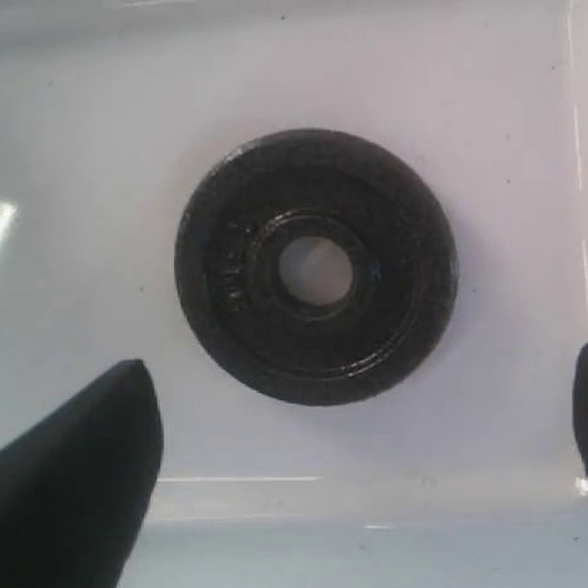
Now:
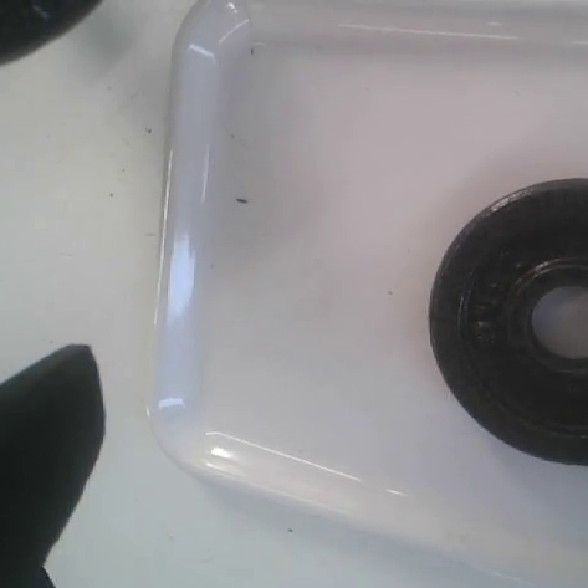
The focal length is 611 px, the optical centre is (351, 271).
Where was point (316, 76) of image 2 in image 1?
[12, 62]
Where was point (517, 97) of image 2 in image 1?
[227, 72]
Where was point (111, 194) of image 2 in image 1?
out of view
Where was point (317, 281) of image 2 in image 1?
[53, 287]
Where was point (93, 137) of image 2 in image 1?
out of view
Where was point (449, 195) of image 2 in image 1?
[177, 178]
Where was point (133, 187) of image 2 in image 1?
out of view
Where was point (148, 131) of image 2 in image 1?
out of view
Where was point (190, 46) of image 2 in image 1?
out of view
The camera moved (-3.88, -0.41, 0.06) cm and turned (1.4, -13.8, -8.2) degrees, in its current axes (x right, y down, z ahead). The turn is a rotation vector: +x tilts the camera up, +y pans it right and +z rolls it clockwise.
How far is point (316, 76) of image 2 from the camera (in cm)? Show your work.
Match in image 1: (12, 62)
Lens distortion: small
Without the rotation = (12, 62) rotated by (-1.4, 13.8, 8.2) degrees = (214, 64)
Disparity in x = 214 - 316 = -102 px
Pixels from centre = 214 - 351 = -137 px
Depth = (focal length × move right - pixels from centre × move ahead) / disparity = (611 × (-3.88) - (-137) × 0.06) / (-102) = (-2370.68 - (-8.22)) / (-102) = -2362.46 / (-102) = 23.2 cm
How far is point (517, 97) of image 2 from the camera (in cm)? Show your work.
Match in image 1: (227, 72)
Lens distortion: small
Without the rotation = (227, 72) rotated by (-1.4, 13.8, 8.2) degrees = (404, 86)
Disparity in x = 404 - 517 = -113 px
Pixels from centre = 404 - 351 = 53 px
Depth = (focal length × move right - pixels from centre × move ahead) / disparity = (611 × (-3.88) - 53 × 0.06) / (-113) = (-2370.68 - 3.18) / (-113) = -2373.86 / (-113) = 21.0 cm
